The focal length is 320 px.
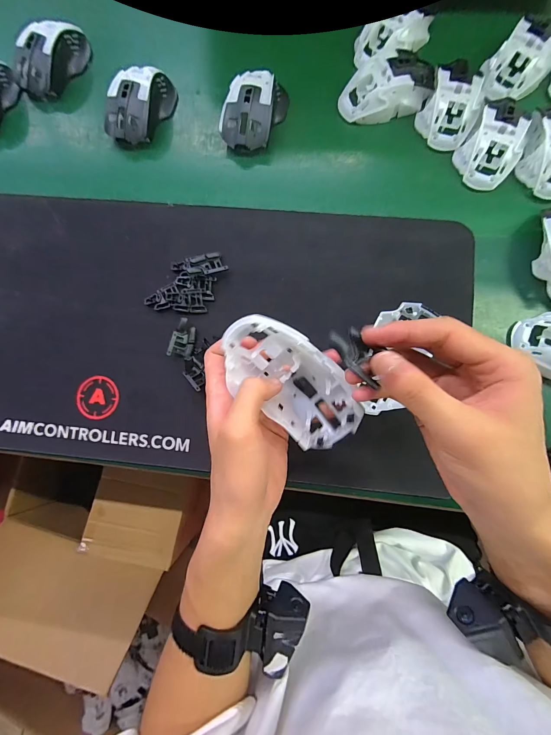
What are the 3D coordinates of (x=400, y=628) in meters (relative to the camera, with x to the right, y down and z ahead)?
(0.108, 0.225, 0.273)

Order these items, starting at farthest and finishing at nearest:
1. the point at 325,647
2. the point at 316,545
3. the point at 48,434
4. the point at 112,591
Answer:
the point at 112,591 → the point at 316,545 → the point at 48,434 → the point at 325,647

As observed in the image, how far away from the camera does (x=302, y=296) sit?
0.357 metres

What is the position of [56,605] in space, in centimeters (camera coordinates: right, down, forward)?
(-38.9, 42.3, 56.1)

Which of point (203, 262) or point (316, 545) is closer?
point (203, 262)

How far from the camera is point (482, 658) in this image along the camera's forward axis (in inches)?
9.20

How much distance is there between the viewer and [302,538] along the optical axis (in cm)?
44.3

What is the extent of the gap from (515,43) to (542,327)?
33.9 centimetres

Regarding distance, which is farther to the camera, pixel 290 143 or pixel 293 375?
pixel 290 143

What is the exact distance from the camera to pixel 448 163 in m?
0.380

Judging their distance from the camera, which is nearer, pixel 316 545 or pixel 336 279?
pixel 336 279

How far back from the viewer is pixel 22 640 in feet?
1.728

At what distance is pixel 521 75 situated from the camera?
374 mm

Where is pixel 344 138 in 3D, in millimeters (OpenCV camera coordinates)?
(85, -282, 390)

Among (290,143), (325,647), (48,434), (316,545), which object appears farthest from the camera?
(316,545)

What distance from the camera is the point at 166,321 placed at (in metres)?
0.369

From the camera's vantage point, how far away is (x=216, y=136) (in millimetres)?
401

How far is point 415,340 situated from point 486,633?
0.206m

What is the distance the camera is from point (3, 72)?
0.422 metres

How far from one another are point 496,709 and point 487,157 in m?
0.497

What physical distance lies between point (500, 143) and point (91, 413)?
0.545 metres

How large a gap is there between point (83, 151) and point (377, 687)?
62.5 centimetres

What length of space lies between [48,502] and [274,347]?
2.579 feet
